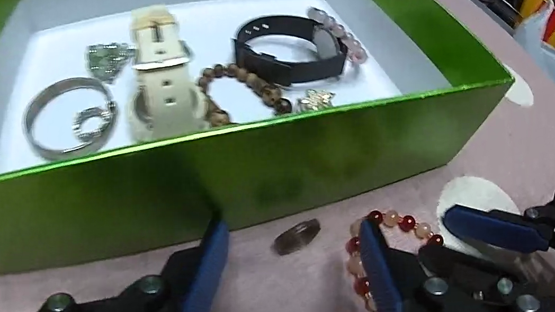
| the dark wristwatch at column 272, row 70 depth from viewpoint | 19.6 cm. |
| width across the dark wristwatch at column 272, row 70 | 7.0 cm. |
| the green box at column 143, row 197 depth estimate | 9.2 cm. |
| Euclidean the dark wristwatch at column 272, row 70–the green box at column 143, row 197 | 12.5 cm. |
